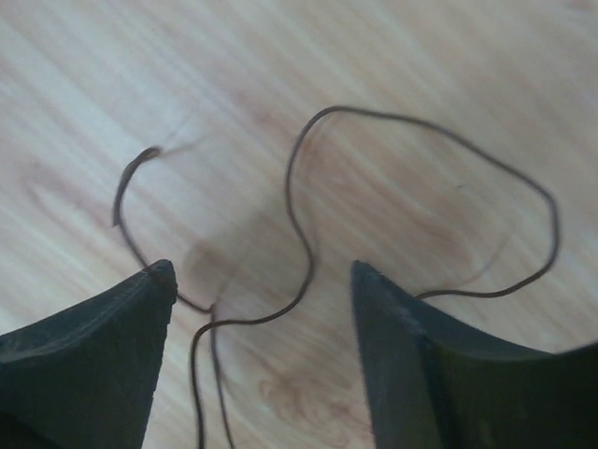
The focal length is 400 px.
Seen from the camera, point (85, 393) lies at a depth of 3.1 inches.
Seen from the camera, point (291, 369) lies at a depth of 6.6 inches.
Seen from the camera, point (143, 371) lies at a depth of 4.4 inches.
